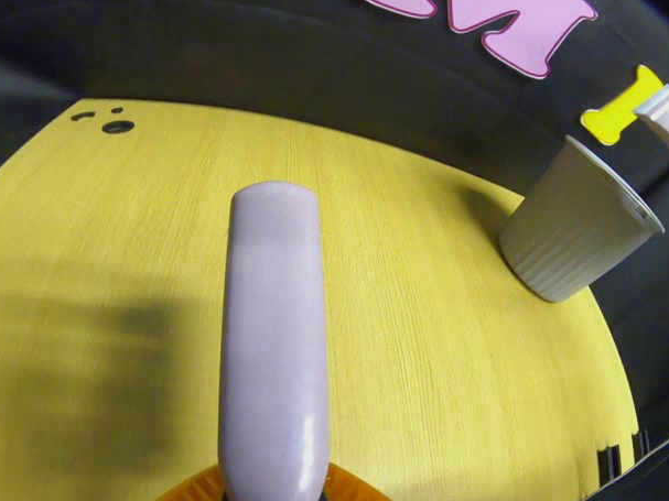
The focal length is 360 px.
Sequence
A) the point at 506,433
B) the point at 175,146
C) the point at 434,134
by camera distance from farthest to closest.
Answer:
the point at 434,134 > the point at 175,146 > the point at 506,433

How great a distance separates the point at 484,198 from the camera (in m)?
0.661

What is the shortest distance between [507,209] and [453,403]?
0.519 m

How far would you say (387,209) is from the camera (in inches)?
19.49

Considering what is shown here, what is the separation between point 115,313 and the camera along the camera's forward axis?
251 mm

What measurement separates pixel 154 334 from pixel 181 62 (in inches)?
20.55

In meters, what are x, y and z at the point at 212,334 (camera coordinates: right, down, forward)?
(-0.101, 0.078, 0.271)

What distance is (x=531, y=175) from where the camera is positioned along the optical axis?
71.1 cm

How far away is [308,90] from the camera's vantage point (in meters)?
0.564

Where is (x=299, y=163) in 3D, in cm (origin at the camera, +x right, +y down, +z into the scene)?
(-4.8, -14.8, 51.0)

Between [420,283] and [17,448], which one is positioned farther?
[420,283]

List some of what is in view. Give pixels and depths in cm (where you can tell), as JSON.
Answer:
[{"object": "yellow desktop", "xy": [424, 365], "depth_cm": 32.6}, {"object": "white ribbed garbage bin", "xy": [573, 232]}, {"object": "pale lilac small broom", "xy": [273, 342], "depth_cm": 10.7}]

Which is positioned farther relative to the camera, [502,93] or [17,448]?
[502,93]

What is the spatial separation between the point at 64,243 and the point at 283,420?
1.062 ft

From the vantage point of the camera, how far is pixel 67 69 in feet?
1.432

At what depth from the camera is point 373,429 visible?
0.259m

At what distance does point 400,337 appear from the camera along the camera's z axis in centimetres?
34.0

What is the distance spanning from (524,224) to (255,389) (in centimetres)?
52.8
